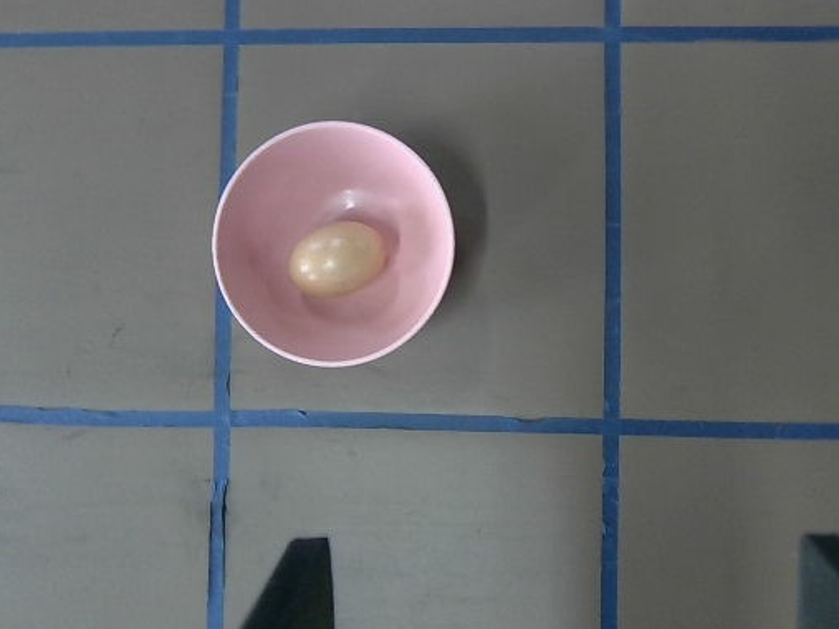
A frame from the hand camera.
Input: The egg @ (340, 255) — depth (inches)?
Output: 17.9in
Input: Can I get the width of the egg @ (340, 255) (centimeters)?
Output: 5.8cm
